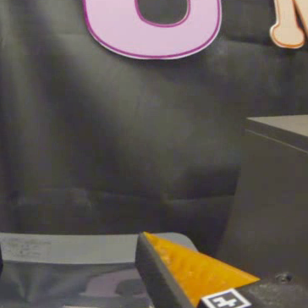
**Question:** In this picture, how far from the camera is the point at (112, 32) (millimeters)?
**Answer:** ~452 mm

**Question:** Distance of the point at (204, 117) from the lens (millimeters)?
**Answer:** ~538 mm

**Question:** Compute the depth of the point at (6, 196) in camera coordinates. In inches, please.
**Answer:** ~19.9 in

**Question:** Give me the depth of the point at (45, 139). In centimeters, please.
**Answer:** ~49.5 cm

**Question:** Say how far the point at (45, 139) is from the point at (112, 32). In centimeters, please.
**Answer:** ~26.5 cm

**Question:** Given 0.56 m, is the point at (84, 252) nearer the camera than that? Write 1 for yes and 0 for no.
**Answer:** 1

